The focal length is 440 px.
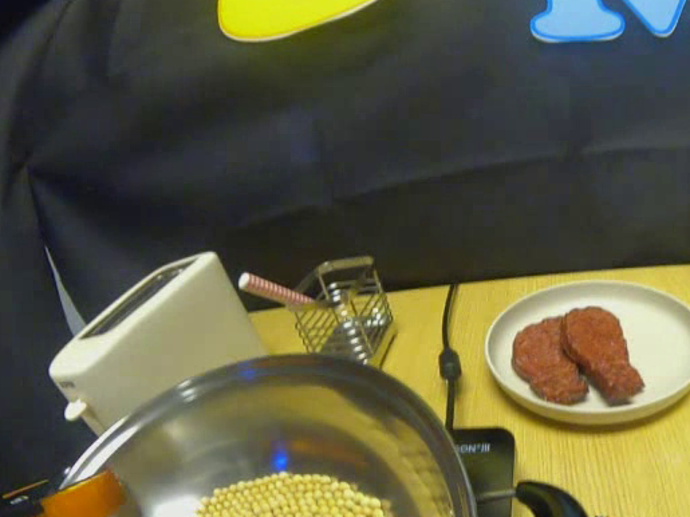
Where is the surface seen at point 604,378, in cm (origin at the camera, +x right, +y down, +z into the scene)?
(19.9, 10.2, 27.5)

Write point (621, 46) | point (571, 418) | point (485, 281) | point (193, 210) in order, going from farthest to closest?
point (193, 210) > point (485, 281) > point (621, 46) > point (571, 418)

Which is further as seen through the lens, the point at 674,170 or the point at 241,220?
the point at 241,220

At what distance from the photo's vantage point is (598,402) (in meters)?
0.276

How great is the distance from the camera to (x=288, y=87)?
21.66 inches

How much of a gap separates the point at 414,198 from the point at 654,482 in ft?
1.488

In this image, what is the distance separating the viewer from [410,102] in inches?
19.87

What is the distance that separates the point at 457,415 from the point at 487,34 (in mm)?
482

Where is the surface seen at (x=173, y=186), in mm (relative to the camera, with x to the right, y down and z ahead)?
(-294, -146, 673)

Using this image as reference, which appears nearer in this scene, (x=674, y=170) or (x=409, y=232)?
(x=674, y=170)

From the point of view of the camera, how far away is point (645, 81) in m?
0.386

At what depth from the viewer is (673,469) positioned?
189 mm

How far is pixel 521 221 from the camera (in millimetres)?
510

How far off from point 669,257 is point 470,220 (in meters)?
0.272

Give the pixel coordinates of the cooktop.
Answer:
(484, 450)

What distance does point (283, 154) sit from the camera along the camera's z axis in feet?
1.930

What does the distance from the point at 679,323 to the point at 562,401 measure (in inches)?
6.44

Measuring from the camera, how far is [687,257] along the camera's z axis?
16.96 inches
